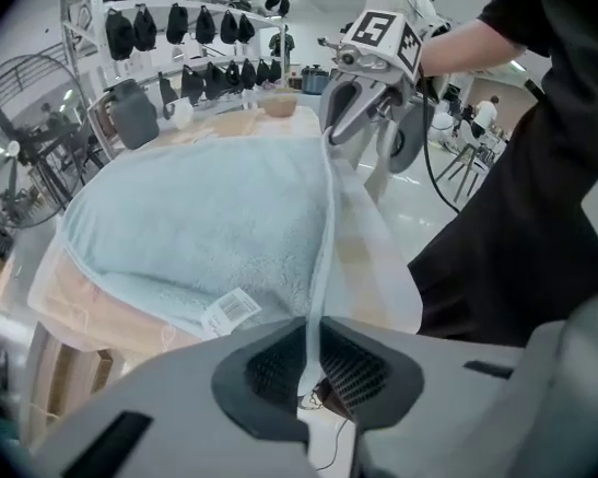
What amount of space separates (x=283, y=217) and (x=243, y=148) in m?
0.187

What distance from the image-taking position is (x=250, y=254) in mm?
152

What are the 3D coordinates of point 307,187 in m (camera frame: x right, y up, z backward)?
(0.011, 0.065, -0.202)

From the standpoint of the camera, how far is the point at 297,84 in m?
1.417

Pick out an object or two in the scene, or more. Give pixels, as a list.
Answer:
- white label (229,312)
- hem (324,244)

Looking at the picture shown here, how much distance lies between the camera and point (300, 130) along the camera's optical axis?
1.163ft

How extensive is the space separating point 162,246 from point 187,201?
0.067m

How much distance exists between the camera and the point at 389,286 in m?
0.138

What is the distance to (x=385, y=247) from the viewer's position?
162 mm

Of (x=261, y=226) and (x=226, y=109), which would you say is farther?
(x=226, y=109)

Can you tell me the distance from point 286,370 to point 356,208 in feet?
0.589

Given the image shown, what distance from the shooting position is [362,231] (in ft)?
0.573

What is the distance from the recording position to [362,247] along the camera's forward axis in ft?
0.534

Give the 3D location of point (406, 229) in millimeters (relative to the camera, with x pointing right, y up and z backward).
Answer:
(994, 88, -1360)

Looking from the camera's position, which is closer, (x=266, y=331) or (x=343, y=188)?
(x=266, y=331)

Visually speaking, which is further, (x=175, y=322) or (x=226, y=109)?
(x=226, y=109)

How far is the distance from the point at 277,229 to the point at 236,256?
47mm

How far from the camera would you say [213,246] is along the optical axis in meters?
0.156
